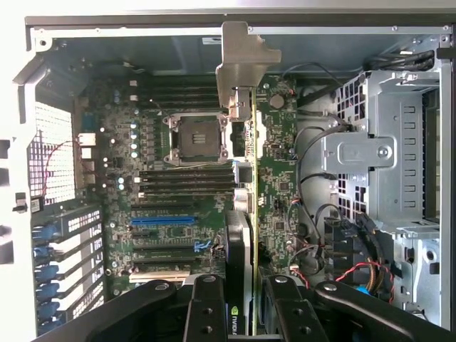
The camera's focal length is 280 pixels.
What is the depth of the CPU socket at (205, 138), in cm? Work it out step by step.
Real size ≈ 8.0 cm
Endpoints: (170, 139), (225, 138)
Size in pixels = √((225 − 170)² + (139 − 138)²) = 55 px
Distance from the camera = focal length × real size / size in pixels = 280 × 8.0 / 55 = 40.7 cm
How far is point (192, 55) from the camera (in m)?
0.334
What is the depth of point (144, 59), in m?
0.346
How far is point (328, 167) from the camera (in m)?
0.333
